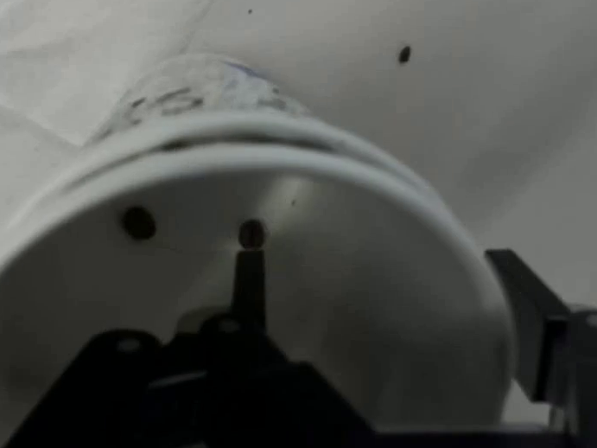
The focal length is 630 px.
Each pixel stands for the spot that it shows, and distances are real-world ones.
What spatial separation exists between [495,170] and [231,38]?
0.13 metres

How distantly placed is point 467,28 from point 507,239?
9.8cm

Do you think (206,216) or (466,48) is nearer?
(206,216)

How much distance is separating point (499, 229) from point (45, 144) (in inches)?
7.64

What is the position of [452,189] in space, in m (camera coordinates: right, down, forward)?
(0.064, -0.014, 0.270)

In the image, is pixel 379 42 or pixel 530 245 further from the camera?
pixel 530 245

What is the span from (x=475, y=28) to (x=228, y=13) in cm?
10.0

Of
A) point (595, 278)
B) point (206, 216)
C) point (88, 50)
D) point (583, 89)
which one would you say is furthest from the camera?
point (595, 278)

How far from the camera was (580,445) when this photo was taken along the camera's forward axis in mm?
89

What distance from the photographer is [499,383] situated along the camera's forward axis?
15.1cm

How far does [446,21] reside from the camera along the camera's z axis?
241 mm

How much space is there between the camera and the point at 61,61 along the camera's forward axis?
0.625ft

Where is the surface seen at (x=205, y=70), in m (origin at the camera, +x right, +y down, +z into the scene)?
(-0.031, -0.051, 0.209)

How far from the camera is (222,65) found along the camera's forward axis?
0.21 m

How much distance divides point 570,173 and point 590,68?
4.6cm

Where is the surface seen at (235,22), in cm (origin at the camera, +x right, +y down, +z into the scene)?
(-2.1, -6.7, 20.9)

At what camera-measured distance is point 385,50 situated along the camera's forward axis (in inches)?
9.26

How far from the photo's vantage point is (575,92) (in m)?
0.28

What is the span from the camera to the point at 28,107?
0.19 m

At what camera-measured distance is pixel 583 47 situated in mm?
271

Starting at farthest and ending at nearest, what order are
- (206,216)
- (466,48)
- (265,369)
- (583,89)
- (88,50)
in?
(583,89) → (466,48) → (206,216) → (88,50) → (265,369)

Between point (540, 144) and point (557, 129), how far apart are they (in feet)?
0.03

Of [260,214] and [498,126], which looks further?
[498,126]
